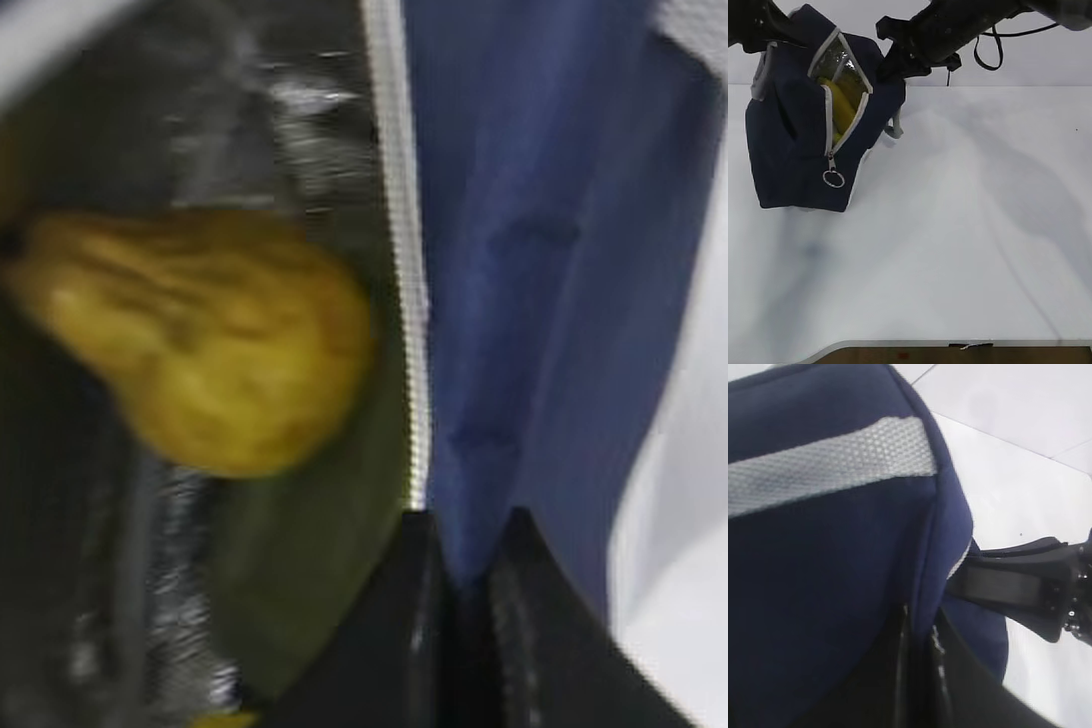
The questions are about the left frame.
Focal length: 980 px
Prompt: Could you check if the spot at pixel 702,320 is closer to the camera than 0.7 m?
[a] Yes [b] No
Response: [a] Yes

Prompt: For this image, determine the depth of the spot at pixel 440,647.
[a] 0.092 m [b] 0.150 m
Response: [a] 0.092 m

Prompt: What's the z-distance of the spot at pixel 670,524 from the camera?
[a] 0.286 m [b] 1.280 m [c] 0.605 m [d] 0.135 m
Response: [a] 0.286 m

